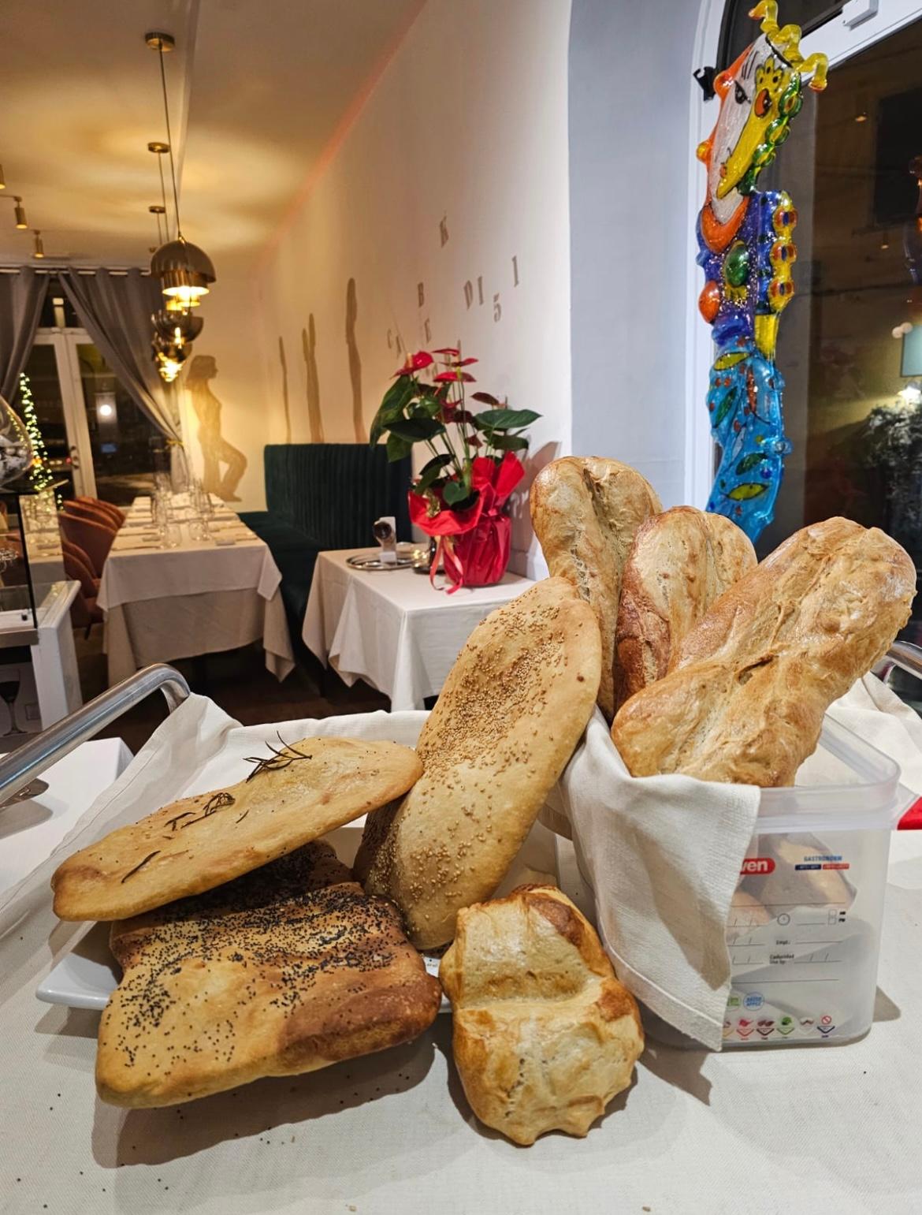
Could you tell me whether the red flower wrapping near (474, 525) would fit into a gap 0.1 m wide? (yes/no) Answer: no
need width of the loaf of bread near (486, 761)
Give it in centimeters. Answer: around 11 cm
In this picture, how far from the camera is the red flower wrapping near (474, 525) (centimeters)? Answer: around 228 cm
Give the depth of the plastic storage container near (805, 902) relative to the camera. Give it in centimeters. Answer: around 76 cm
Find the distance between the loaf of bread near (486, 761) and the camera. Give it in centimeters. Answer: around 81 cm
